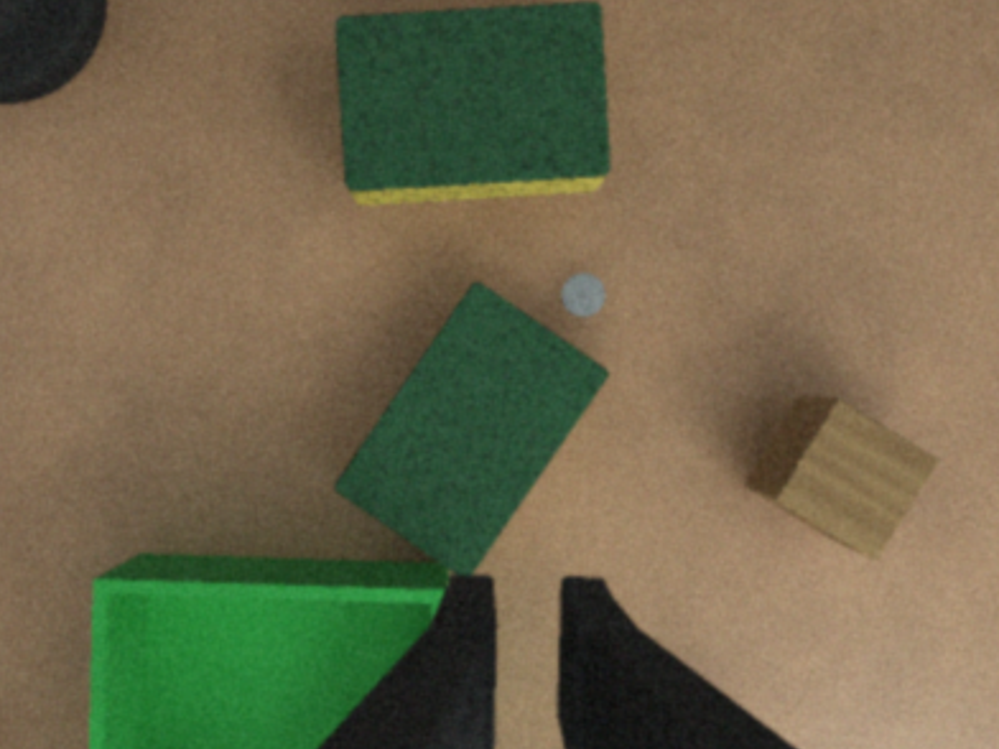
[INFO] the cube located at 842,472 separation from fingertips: 269 mm
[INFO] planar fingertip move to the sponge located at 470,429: 10 mm left / 8 mm up
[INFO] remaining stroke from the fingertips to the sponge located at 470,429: 252 mm
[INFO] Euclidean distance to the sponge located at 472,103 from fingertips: 283 mm
